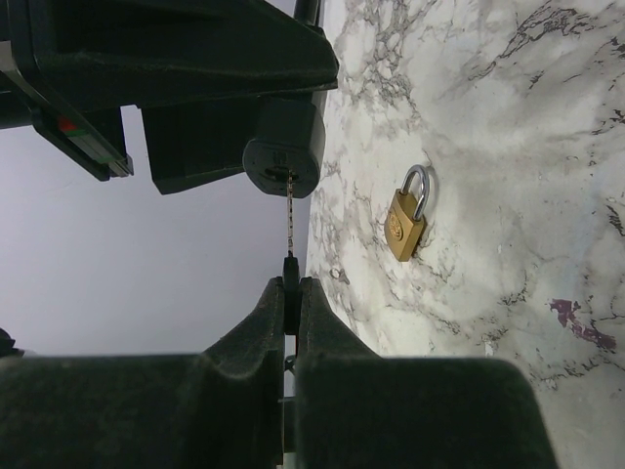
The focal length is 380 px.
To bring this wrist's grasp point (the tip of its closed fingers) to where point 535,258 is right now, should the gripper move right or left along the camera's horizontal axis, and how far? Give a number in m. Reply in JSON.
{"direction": "right", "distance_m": 0.088}

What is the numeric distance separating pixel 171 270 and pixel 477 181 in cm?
60.2

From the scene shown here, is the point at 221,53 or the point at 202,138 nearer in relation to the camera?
the point at 221,53

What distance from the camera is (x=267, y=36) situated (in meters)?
0.120

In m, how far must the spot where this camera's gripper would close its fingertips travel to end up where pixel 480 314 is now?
0.086

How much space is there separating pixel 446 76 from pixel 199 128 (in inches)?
5.33

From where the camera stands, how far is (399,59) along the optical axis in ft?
0.900

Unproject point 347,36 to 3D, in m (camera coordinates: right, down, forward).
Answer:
(0.035, -0.225, 0.427)

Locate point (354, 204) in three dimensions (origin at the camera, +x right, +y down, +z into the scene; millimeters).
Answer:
(39, -32, 377)

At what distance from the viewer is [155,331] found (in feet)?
2.298

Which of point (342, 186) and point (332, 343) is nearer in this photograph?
point (332, 343)

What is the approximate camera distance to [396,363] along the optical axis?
33 millimetres

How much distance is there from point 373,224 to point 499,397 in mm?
294

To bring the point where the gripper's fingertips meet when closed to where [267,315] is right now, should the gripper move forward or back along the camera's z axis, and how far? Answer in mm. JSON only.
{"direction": "back", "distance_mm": 46}

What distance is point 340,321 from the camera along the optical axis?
9.9 centimetres

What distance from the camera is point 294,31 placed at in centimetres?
12.3

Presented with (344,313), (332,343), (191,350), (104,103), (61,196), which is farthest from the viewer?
(191,350)

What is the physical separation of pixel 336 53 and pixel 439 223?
34.5 cm

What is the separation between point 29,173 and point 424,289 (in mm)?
644

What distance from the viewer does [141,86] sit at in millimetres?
107

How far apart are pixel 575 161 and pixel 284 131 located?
96 mm

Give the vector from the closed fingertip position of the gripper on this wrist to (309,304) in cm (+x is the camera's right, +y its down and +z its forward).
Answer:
(0.4, 0.0, -3.6)

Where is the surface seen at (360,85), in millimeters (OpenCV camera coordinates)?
(44, -147, 369)

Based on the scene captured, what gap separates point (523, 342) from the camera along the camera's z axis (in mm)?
146

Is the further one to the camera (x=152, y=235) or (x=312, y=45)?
(x=152, y=235)

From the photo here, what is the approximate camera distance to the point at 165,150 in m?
0.173

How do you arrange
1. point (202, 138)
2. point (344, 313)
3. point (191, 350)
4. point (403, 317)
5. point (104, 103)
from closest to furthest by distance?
point (104, 103), point (202, 138), point (403, 317), point (344, 313), point (191, 350)
